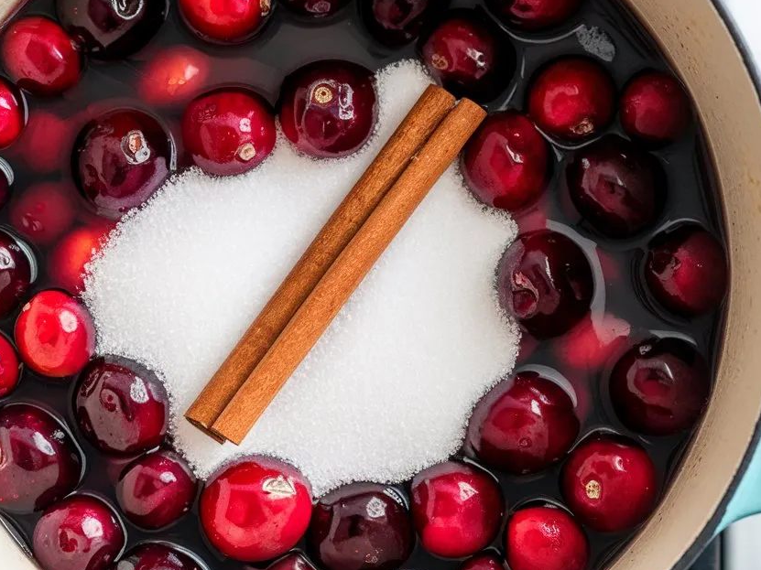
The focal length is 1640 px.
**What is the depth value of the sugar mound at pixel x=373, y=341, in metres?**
0.314 metres

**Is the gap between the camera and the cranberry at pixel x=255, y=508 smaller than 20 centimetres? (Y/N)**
N

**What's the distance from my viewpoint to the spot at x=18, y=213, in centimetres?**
31.4 centimetres

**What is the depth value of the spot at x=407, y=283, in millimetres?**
315 millimetres

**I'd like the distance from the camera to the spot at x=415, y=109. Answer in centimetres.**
31.2 centimetres

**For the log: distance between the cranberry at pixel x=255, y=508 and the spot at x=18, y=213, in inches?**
2.8 inches

